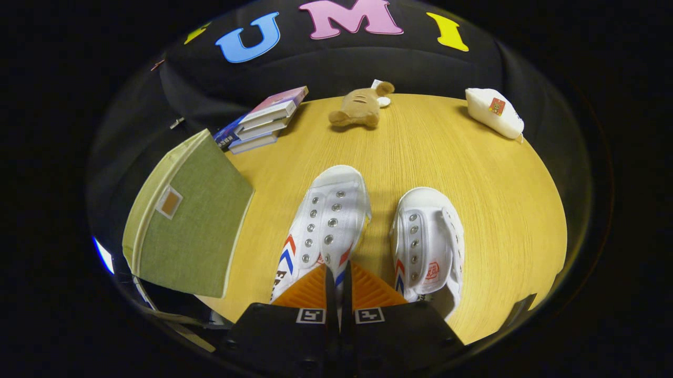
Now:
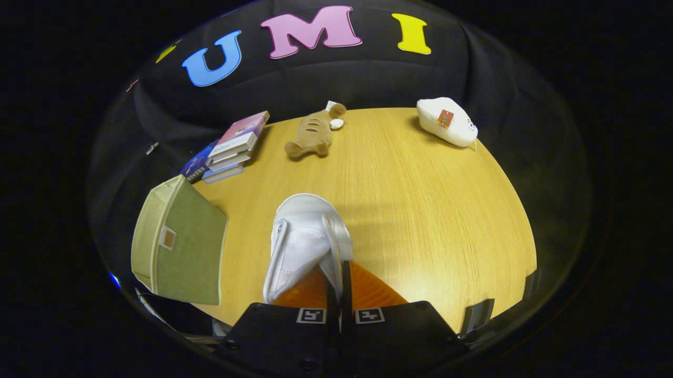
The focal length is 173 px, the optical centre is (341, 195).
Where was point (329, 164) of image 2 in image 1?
[378, 137]
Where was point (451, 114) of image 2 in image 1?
[503, 102]
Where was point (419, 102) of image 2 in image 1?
[468, 90]
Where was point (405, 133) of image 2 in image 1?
[455, 118]
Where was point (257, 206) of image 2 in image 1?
[290, 177]
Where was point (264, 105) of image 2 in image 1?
[302, 82]
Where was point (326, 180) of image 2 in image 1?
[377, 152]
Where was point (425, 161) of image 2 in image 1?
[480, 145]
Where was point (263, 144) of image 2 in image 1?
[300, 117]
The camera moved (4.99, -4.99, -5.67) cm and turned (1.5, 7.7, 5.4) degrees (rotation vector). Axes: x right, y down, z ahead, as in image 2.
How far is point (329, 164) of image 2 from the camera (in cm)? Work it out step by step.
Same point in image 1: (378, 137)
Lens distortion: too large to triangulate
Estimated depth ~ 41.1 cm
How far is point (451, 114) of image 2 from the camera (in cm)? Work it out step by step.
Same point in image 1: (503, 102)
Lens distortion: too large to triangulate
Estimated depth ~ 30.0 cm
